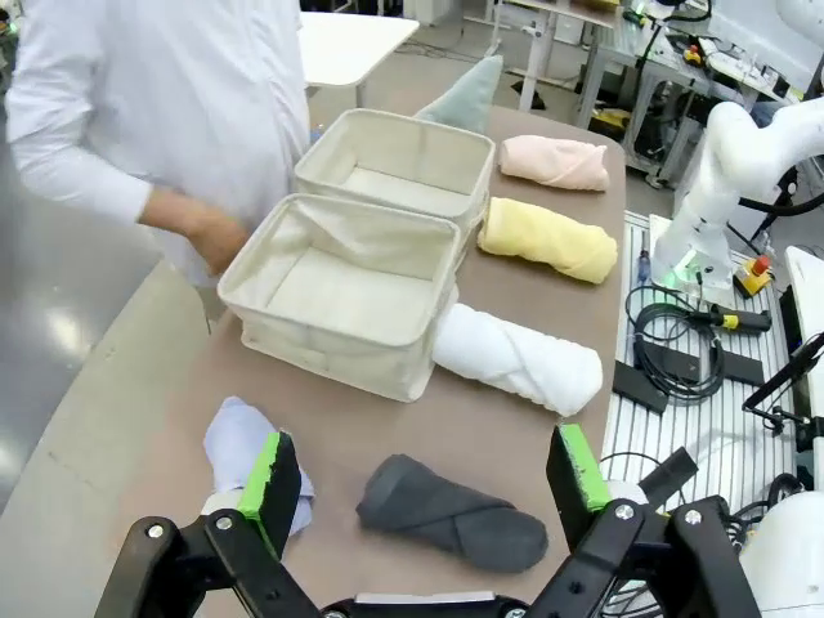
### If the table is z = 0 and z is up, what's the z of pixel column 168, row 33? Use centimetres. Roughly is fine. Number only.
38

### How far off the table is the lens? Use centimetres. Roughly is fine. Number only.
58

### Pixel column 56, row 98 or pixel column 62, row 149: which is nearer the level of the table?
pixel column 62, row 149

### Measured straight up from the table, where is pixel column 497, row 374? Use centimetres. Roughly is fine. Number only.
5

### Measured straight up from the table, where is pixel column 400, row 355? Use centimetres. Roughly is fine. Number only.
11

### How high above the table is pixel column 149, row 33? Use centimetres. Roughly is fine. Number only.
40

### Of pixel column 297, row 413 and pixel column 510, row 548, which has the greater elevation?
pixel column 510, row 548

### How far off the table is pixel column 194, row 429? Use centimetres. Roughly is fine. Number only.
0

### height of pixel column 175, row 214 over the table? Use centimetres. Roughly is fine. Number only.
16

